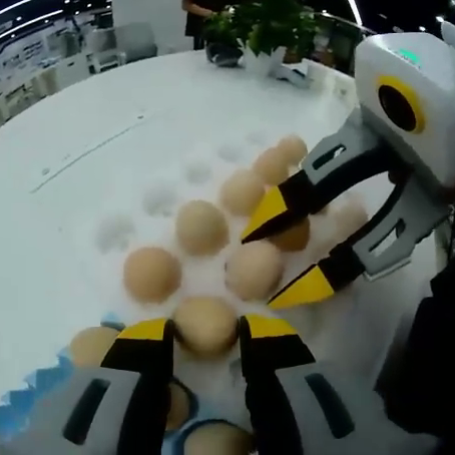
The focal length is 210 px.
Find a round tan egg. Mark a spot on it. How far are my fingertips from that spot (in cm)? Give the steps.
Where the fingertips would meet: at (198, 300), depth ≈ 12.4 cm
Round tan egg: at (257, 265), depth ≈ 13.6 cm
Forward = object depth - fingertip depth = 13.6 - 12.4 = 1.2 cm
Right of the fingertips ≈ 3.9 cm
Down from the fingertips ≈ -1.9 cm
Straight-line distance = sqrt(forward^2 + right^2 + down^2) = sqrt(1.2^2 + 3.9^2 + (-1.9)^2) = 4.5 cm
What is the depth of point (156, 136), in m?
0.320
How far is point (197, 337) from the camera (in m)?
0.099
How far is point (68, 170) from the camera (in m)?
0.274
